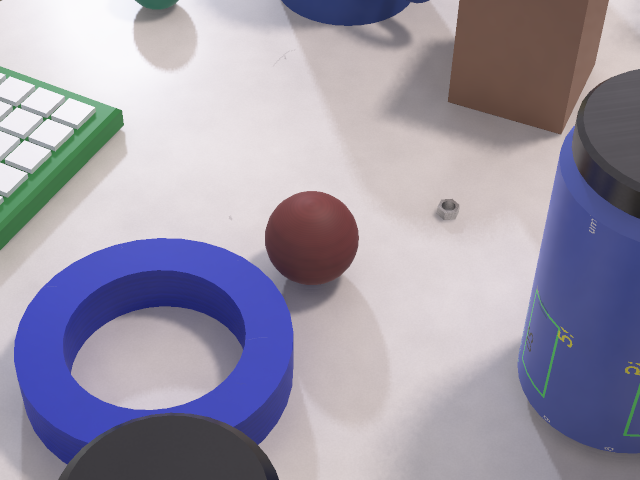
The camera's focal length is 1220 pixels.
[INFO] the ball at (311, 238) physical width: 42 millimeters
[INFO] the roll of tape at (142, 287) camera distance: 542 millimeters
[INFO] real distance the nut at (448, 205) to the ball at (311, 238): 95 millimeters
